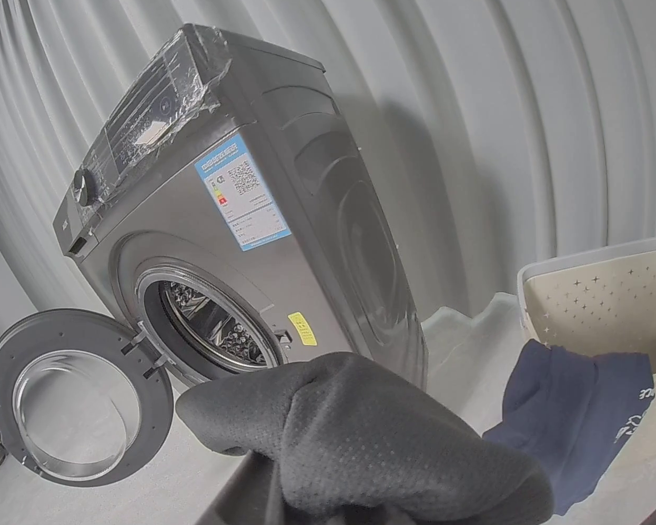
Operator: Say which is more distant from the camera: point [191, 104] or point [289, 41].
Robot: point [289, 41]
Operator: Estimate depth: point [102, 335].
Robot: ~447 mm
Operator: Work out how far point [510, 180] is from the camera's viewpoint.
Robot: ~663 mm
